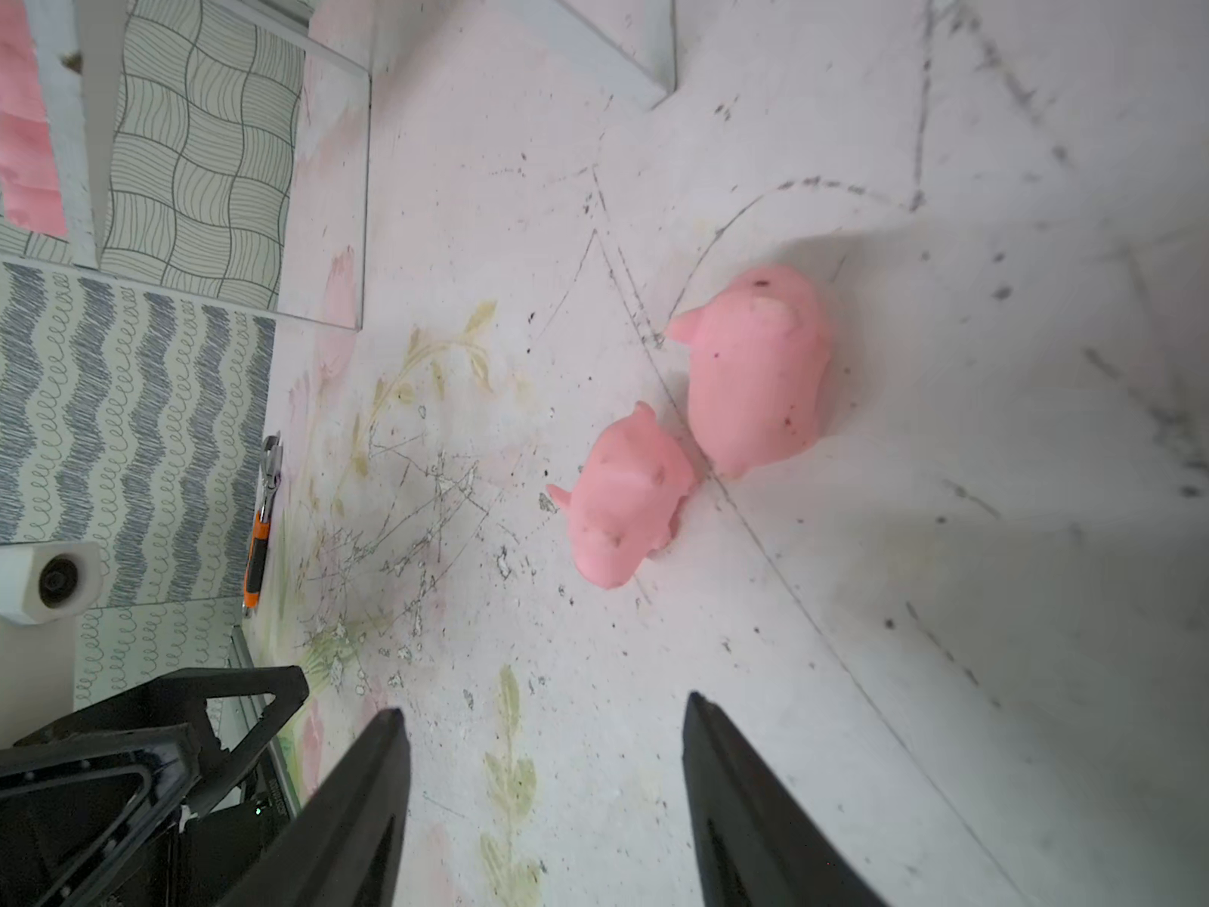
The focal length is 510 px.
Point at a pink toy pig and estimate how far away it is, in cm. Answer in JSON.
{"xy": [756, 338], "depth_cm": 11.3}
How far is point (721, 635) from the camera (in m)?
0.141
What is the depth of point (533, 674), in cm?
20.2
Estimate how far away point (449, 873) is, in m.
0.237
